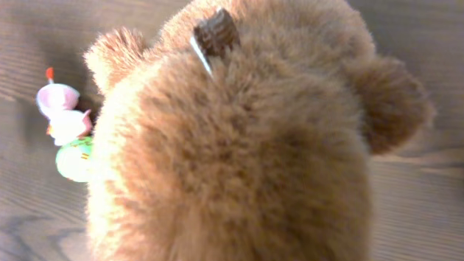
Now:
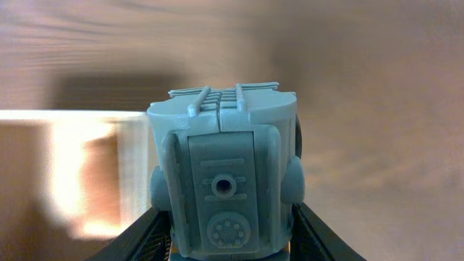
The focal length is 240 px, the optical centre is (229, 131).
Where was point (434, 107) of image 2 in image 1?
out of view
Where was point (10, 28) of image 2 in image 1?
out of view
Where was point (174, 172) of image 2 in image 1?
moved
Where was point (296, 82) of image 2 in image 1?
[463, 72]
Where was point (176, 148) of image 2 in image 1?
moved
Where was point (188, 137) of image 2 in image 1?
moved
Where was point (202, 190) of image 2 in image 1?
moved
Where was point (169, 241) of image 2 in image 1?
on the gripper
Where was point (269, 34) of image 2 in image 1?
[440, 22]
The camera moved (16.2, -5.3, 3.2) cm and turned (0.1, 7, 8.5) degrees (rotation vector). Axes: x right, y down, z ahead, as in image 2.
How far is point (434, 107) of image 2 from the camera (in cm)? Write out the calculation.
Same point in image 1: out of view, so can't triangulate
Depth by eye ≈ 29.4 cm
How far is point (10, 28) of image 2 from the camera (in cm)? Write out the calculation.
Same point in image 1: out of view, so can't triangulate
Depth by eye ≈ 33.7 cm
